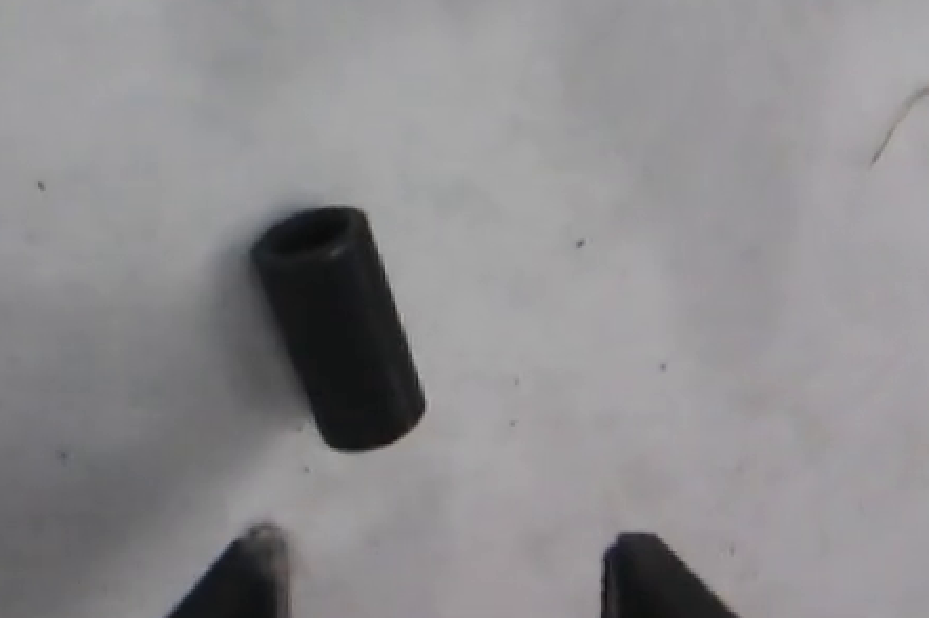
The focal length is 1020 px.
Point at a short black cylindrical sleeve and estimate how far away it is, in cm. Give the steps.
Position in the image: (341, 326)
Opposite edges: (298, 213), (382, 447)
Size in pixels = sqrt((382 - 298)**2 + (447 - 213)**2) = 249 px
Physical size ~ 3.7 cm
Distance from the camera = focal length * physical size / size in pixels = 1020 * 3.7 / 249 = 15.2 cm
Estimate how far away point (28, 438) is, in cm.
15.1
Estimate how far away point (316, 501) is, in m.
0.180
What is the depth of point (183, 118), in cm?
14.4
